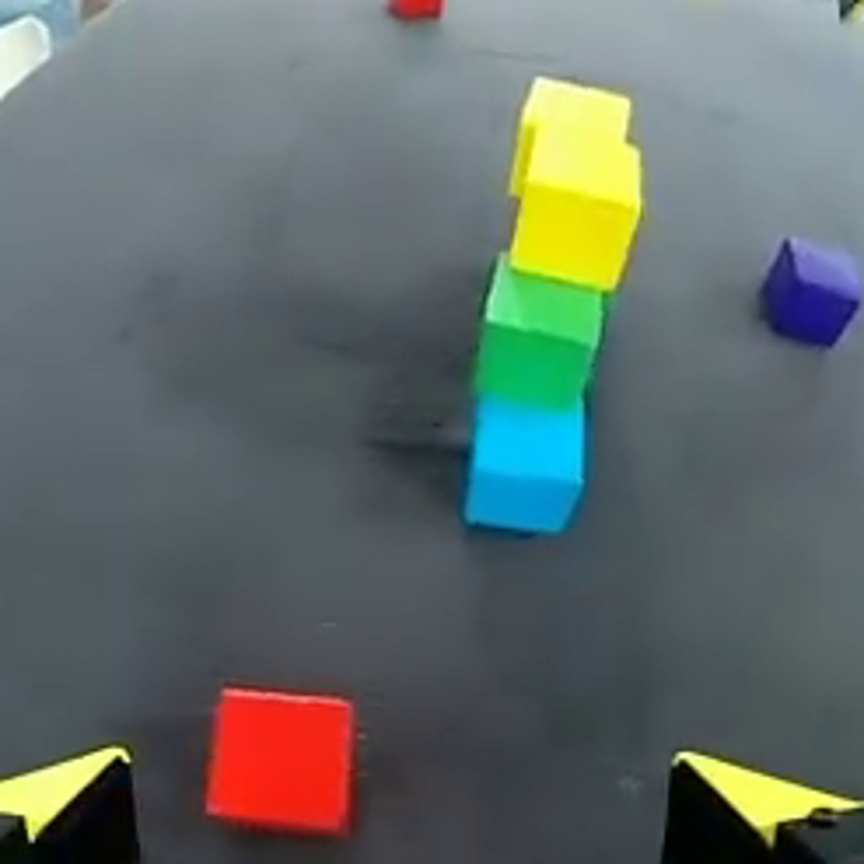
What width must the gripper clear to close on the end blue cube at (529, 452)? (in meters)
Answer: Around 0.030 m, I'd say.
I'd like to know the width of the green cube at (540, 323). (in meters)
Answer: Maybe 0.029 m.
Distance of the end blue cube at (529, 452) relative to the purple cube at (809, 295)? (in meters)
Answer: I'd say 0.153 m.
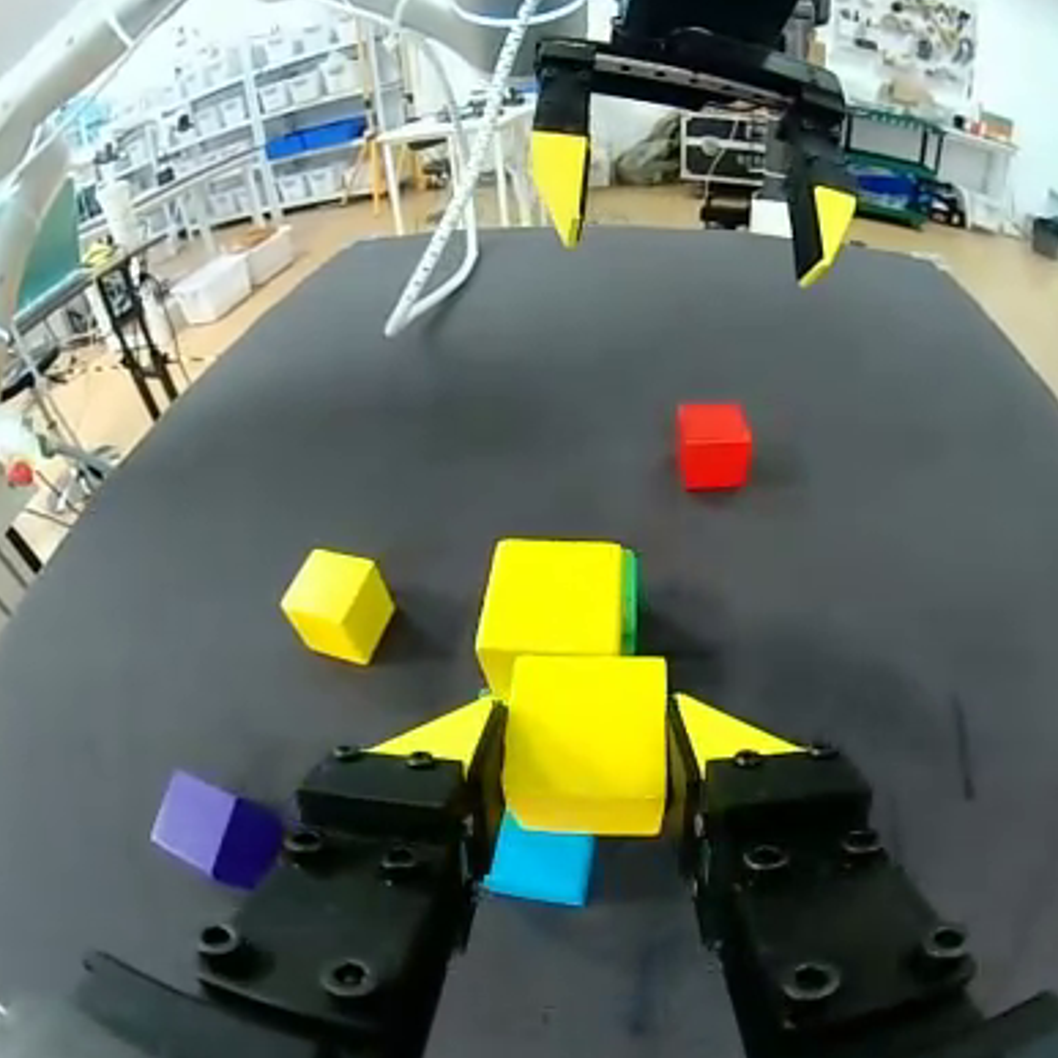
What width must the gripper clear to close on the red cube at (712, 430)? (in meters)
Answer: Around 0.033 m, I'd say.
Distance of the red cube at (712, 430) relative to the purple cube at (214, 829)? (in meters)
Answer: I'd say 0.255 m.
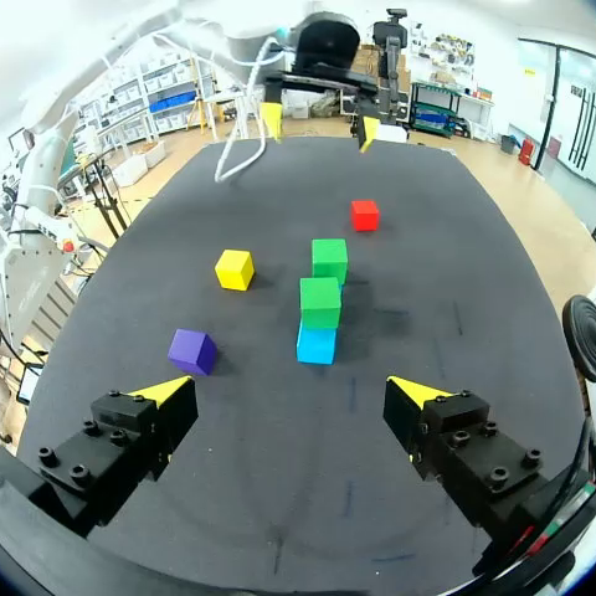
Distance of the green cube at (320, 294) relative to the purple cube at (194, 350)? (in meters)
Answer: I'd say 0.114 m.
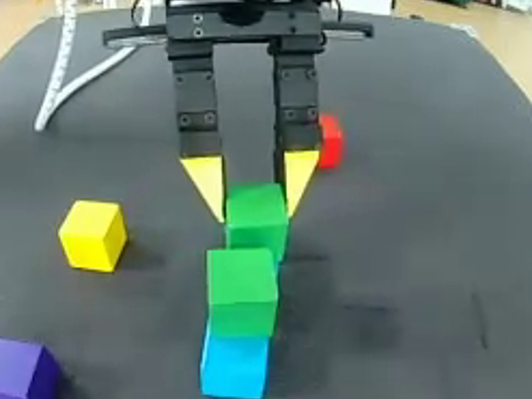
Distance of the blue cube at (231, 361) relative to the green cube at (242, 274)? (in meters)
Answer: I'd say 0.042 m.
